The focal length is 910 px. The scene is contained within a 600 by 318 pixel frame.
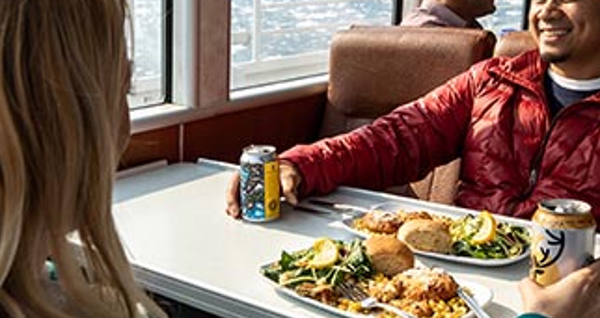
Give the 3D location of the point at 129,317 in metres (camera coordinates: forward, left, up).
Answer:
(0.82, 0.16, -0.15)

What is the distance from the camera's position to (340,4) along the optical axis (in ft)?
18.5

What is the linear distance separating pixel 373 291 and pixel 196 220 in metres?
0.55

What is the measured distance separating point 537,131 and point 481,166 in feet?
0.51

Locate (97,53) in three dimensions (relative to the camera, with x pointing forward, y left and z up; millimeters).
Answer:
(780, 176, 93)

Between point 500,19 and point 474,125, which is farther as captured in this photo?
point 500,19

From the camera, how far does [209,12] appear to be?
108 inches

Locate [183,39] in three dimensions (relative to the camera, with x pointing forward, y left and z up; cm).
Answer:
(270, 35, 36)

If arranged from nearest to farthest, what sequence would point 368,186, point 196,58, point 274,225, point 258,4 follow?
1. point 274,225
2. point 368,186
3. point 196,58
4. point 258,4

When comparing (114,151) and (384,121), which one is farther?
(384,121)

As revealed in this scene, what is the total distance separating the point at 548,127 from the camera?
2.08 m

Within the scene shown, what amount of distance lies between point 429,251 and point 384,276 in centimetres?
16

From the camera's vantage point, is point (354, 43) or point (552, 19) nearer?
point (552, 19)

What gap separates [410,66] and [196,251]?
130cm

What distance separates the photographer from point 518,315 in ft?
4.14

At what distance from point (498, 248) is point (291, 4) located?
3915mm

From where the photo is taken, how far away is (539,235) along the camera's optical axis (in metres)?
1.29

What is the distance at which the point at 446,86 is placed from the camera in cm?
229

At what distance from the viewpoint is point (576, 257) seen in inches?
50.0

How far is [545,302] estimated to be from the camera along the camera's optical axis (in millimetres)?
1154

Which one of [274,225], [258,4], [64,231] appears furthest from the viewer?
[258,4]

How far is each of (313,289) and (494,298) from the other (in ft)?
0.91

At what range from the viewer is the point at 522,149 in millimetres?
2123
